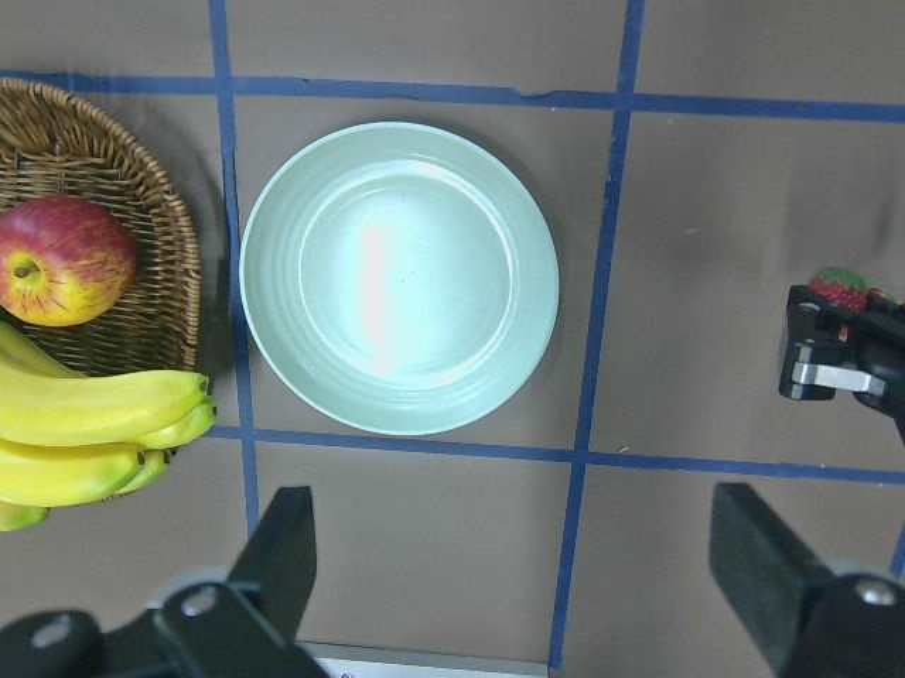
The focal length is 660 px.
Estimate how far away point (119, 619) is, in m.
0.54
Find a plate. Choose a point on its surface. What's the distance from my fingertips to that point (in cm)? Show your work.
Where the fingertips would meet: pixel (511, 497), depth ≈ 15.9 cm
Plate: pixel (400, 276), depth ≈ 42.4 cm
Forward = object depth − fingertip depth = 42.4 − 15.9 = 26.5 cm
Right of the fingertips ≈ -5.2 cm
Down from the fingertips ≈ -7.8 cm
Total distance = √(forward² + right² + down²) = √(26.5² + (-5.2)² + (-7.8)²) = 28.1 cm
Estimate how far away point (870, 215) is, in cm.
40.0
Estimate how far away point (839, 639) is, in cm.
8.5
